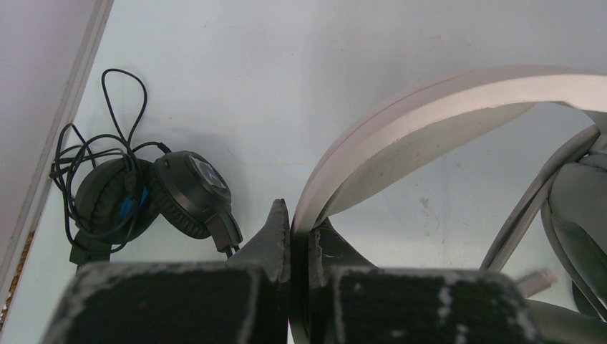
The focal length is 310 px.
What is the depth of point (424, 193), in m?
0.40
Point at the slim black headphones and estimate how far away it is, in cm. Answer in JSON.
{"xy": [133, 189], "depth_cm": 30.3}
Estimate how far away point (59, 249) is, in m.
0.39
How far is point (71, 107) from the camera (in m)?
0.46
